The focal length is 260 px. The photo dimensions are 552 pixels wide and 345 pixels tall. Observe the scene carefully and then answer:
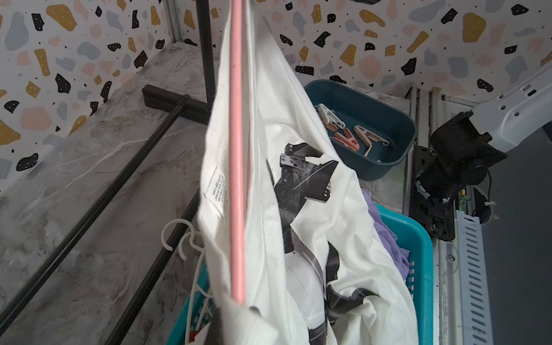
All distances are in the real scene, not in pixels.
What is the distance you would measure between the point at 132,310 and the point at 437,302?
1.538 ft

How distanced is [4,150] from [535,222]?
3.358 ft

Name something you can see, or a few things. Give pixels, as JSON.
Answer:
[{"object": "label", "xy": [218, 191]}]

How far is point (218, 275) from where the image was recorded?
9.4cm

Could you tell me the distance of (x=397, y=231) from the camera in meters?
0.395

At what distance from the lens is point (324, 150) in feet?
0.921

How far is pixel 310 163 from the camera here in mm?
278

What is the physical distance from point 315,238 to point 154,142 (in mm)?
414

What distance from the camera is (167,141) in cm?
55.5

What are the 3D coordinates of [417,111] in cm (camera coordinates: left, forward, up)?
(-34.8, 70.5, 14.3)

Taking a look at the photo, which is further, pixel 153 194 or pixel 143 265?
pixel 153 194

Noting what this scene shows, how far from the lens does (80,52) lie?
0.535 metres

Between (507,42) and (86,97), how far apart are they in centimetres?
96.9

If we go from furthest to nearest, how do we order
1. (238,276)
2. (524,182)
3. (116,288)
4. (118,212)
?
(524,182)
(118,212)
(116,288)
(238,276)

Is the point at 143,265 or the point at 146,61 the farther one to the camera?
the point at 146,61

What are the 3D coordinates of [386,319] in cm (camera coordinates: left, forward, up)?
(-11.5, 29.0, -14.6)

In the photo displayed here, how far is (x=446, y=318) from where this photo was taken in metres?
0.427

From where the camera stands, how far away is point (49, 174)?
0.470 meters
